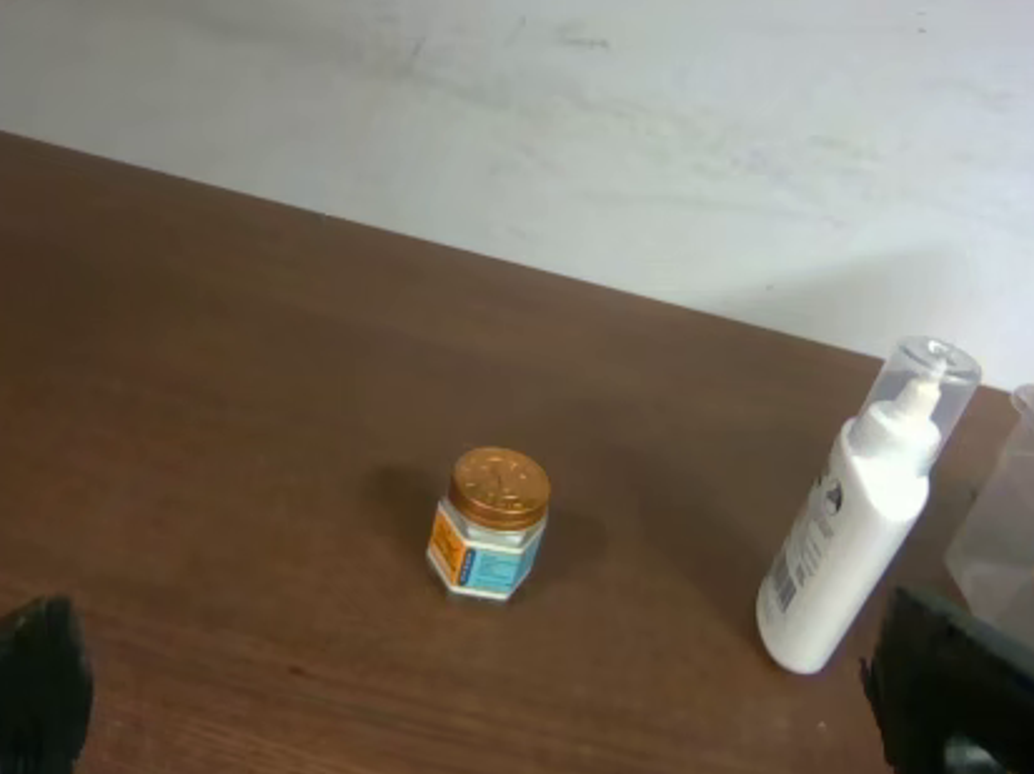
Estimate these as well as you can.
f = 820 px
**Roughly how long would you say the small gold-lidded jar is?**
6.0 cm

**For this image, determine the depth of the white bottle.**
29.0 cm

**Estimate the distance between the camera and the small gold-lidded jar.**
31.1 cm

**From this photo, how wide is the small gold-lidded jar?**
4.2 cm

